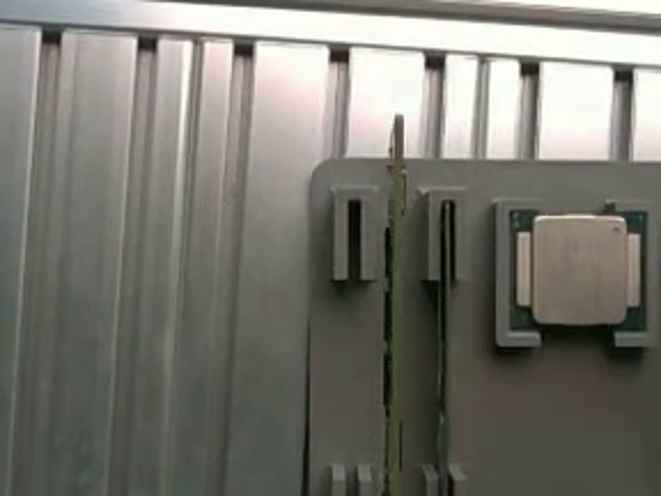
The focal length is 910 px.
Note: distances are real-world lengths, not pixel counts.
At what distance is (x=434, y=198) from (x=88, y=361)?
15.5 cm

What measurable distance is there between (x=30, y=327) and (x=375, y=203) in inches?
5.88

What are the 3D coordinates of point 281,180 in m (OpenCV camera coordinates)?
(-0.020, -0.028, 0.373)

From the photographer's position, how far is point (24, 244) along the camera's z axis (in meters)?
0.372

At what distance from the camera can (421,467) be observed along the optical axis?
36.0 cm

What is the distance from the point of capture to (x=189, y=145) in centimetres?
37.5

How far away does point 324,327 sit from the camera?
368mm

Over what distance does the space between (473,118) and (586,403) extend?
12.6cm

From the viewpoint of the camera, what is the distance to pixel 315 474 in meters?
0.365

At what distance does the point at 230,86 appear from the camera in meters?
0.377

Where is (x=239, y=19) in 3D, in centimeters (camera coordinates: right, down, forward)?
(-3.7, -9.5, 37.6)

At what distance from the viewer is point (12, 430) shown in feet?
1.210

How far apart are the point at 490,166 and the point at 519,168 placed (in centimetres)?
1.2

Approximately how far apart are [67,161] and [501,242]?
18.0cm

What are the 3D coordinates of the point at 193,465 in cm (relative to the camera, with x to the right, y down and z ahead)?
(-5.6, 8.9, 36.9)

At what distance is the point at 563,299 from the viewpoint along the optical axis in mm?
354

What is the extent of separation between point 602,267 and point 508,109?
0.077 metres

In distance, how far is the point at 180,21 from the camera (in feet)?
1.232
